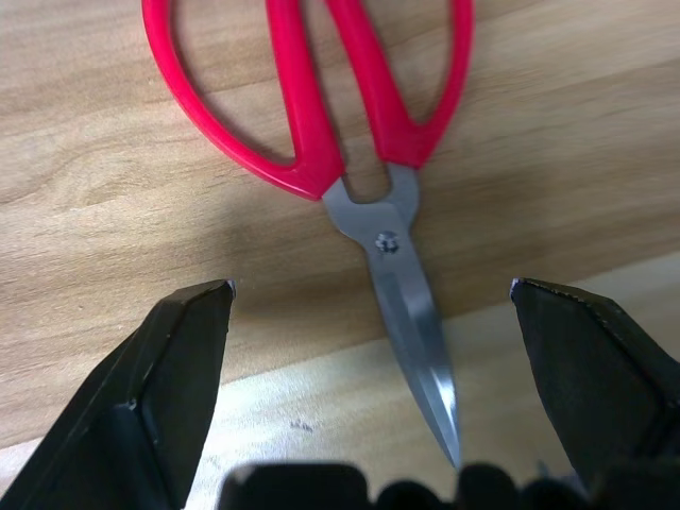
**The spot at (605, 73) to the red scissors @ (319, 96), how far (cm)? Number only.**
8.9

**What distance separates the red scissors @ (319, 96) from the camera (cm)? Number only.**
11.7

**How far from the camera would you say the spot at (353, 100) is (cm)? Number only.**
12.3

**What's the range from the camera to the spot at (615, 86) (cm)? Number only.**
12.7

**Camera-to-spot at (605, 73) range (cm)? Number only.**
12.7

